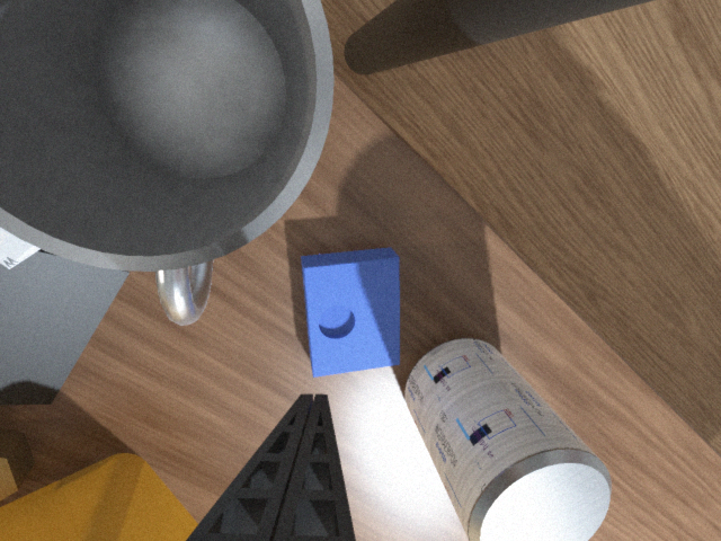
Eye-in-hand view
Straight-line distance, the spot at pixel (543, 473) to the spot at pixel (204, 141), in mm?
219 mm
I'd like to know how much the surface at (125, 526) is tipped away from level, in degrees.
90 degrees
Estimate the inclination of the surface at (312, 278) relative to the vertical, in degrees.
90 degrees
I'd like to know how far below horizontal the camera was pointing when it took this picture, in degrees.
66 degrees
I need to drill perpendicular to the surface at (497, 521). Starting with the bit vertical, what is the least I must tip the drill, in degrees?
0 degrees
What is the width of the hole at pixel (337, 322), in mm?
21 mm
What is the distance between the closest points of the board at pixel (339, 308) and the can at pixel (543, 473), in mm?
18 mm
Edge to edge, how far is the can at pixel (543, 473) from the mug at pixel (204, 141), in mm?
141 mm
